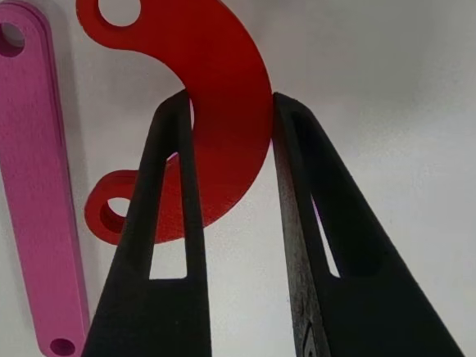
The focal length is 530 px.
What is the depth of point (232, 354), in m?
0.195
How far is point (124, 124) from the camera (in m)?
0.152
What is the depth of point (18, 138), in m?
0.150
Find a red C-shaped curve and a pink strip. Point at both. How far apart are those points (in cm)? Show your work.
Red C-shaped curve: pixel (188, 32), depth: about 11.8 cm
Pink strip: pixel (20, 83), depth: about 14.1 cm
Gap in the image plane: about 4.6 cm
Depth gap = 14.1 - 11.8 = 2.3 cm
Distance = sqrt(gap in the image plane^2 + depth gap^2) = sqrt(4.6^2 + 2.3^2) = 5.1 cm
